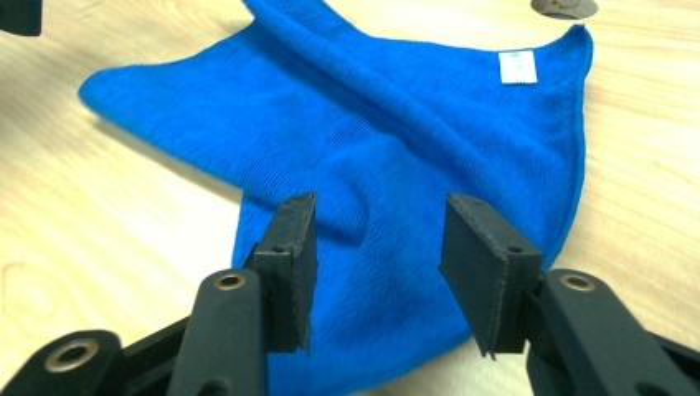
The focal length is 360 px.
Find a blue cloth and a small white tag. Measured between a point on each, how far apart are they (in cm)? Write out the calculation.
Blue cloth: at (380, 122), depth ~ 20.8 cm
Small white tag: at (519, 71), depth ~ 23.0 cm
Difference across the image ~ 9.9 cm
Depth difference = 23.0 - 20.8 = 2.2 cm
Straight-line distance = sqrt(difference across the image**2 + depth difference**2) = sqrt(9.9**2 + 2.2**2) = 10.1 cm
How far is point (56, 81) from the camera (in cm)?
28.0
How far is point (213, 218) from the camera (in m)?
0.182
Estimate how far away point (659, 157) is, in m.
0.184
